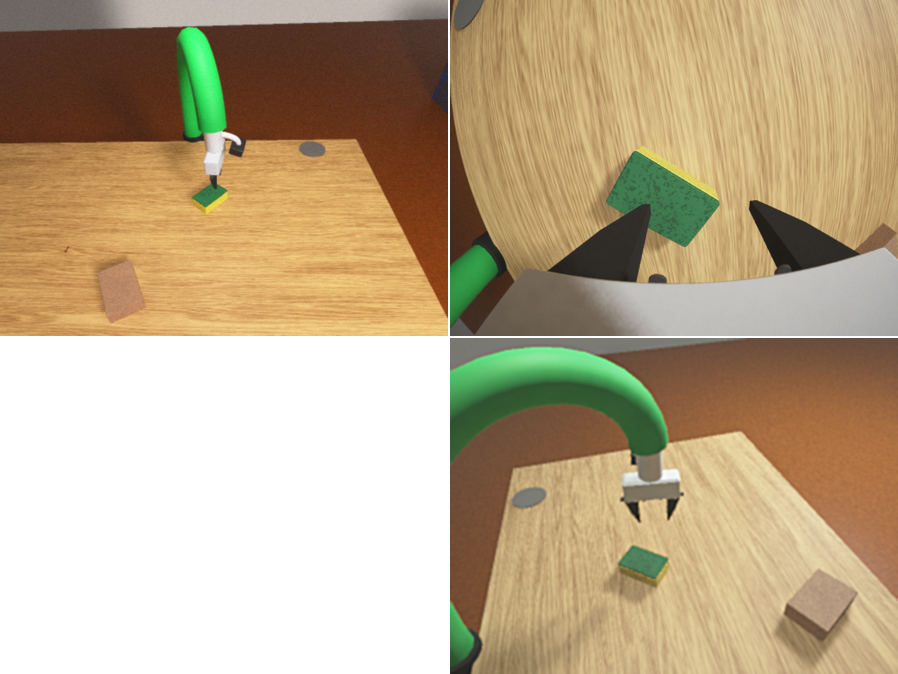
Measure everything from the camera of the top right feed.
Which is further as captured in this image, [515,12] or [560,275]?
[515,12]

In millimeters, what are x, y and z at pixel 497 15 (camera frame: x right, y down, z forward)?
(-263, -227, 194)

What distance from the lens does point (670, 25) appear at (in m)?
0.202

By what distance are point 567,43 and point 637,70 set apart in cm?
9.9

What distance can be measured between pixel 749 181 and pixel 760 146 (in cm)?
4.3

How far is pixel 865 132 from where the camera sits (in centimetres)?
21.7

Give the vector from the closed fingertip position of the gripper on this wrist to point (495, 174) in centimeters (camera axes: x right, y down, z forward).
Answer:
(-29.3, -1.2, 13.7)

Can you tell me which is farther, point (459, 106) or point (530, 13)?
point (459, 106)

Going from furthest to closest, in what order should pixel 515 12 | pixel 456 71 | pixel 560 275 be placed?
pixel 456 71 → pixel 515 12 → pixel 560 275

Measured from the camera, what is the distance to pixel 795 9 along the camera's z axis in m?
0.184

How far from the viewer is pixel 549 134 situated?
0.240 metres

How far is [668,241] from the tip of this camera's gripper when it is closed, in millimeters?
165

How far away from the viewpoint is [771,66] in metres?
0.207

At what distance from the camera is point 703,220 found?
0.219 meters

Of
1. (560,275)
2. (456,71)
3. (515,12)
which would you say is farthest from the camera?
(456,71)

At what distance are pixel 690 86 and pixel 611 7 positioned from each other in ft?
0.435

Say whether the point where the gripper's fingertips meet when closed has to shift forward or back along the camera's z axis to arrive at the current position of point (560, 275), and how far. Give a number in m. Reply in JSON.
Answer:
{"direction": "back", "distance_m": 0.078}

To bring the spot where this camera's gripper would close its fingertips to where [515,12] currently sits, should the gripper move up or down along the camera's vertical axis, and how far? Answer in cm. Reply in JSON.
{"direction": "up", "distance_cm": 24.1}

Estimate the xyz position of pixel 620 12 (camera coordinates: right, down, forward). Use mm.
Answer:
(-61, -175, 198)

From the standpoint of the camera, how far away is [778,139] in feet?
0.751

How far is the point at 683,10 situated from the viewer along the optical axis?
0.643ft

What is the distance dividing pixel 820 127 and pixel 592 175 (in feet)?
0.925

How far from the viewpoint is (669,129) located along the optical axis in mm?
233

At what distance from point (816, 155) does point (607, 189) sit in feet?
0.856

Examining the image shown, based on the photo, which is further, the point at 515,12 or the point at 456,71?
the point at 456,71

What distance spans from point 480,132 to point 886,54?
627 mm

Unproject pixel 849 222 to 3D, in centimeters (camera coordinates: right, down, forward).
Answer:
(26.9, 8.4, 25.4)
